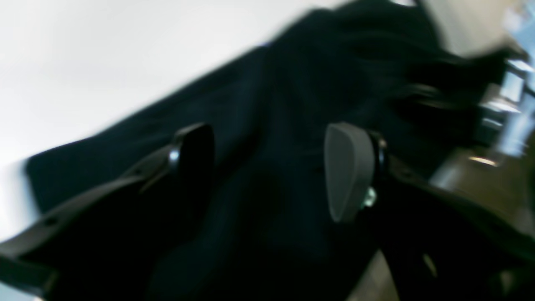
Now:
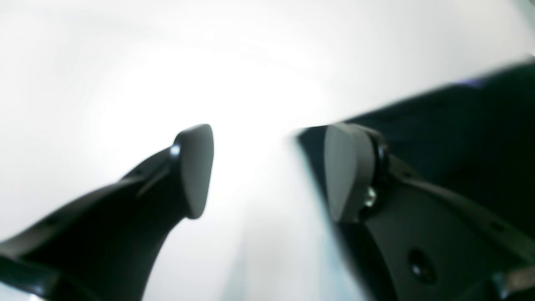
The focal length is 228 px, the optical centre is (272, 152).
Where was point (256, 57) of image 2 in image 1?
out of view
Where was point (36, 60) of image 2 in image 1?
out of view
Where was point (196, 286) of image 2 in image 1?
out of view
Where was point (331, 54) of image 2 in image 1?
[71, 36]
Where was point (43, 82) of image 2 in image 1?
out of view
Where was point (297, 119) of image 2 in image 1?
[25, 145]
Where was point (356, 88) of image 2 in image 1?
[117, 76]
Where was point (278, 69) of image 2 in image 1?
out of view
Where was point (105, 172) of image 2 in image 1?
out of view
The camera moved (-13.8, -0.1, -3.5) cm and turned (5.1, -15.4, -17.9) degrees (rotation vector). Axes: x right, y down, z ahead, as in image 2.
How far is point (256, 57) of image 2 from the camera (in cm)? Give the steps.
In image 1: out of view, so can't triangulate
Estimated depth ≈ 23.9 cm
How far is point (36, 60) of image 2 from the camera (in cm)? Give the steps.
In image 1: out of view, so can't triangulate
Estimated depth ≈ 21.6 cm
